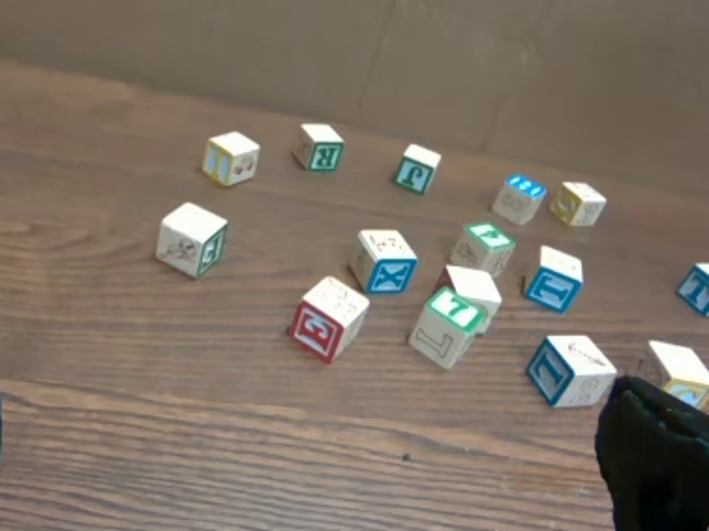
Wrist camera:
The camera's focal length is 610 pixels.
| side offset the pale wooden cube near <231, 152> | Left by 3cm. |
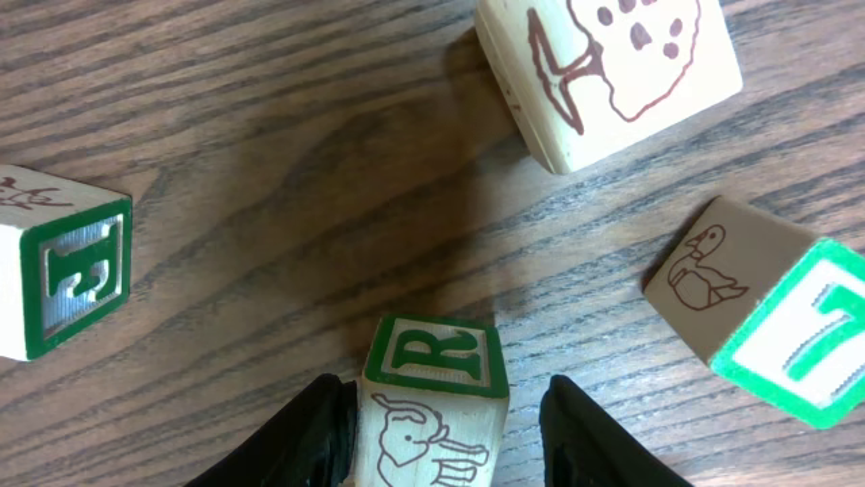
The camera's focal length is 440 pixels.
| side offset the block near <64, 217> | Left by 7cm. |
